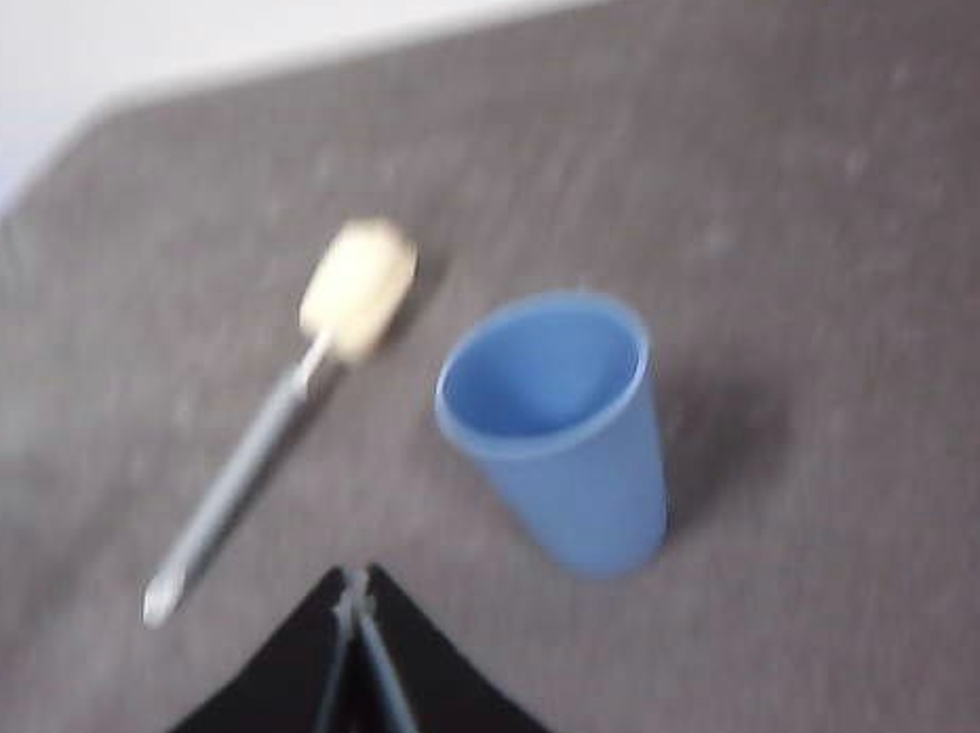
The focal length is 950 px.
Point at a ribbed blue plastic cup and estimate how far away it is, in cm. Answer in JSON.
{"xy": [542, 399], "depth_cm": 41.9}
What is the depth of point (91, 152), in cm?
102.1
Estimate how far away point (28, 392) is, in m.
0.734
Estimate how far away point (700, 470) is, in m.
0.431
